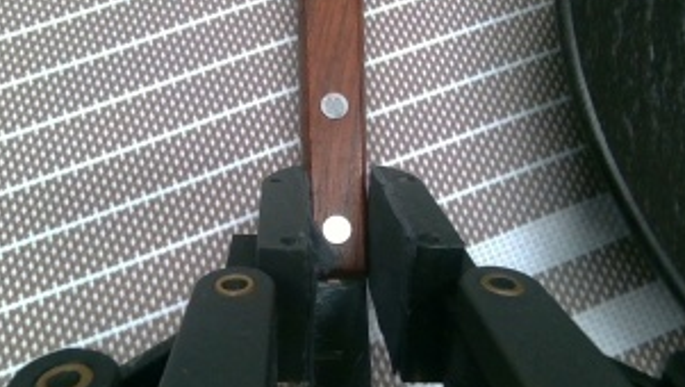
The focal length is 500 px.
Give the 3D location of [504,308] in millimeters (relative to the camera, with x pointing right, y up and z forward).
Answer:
(21, -15, 69)

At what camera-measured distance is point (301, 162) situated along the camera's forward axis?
0.332 feet

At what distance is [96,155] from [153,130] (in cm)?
1.4

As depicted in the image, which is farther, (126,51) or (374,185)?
(126,51)

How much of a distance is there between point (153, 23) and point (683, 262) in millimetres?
125

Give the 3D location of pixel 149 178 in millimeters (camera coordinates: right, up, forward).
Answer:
(-44, 3, 109)

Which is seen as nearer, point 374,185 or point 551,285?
point 374,185

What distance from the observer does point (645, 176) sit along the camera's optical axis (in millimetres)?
104

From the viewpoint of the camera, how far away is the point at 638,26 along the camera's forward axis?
11.6 cm

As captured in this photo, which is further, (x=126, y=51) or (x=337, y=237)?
(x=126, y=51)

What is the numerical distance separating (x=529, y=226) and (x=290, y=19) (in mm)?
76

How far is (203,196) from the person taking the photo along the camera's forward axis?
0.361ft

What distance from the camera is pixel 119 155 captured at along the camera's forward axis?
110mm

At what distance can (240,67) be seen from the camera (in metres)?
0.12

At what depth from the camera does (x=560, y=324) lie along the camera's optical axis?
2.60 inches

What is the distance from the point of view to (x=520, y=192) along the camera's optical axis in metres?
0.12

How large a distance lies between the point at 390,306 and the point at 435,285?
1.0 centimetres

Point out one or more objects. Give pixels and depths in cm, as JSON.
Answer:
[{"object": "round black plate", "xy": [679, 101], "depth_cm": 11.6}, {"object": "brown riveted wooden handle", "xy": [331, 76], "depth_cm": 9.8}]
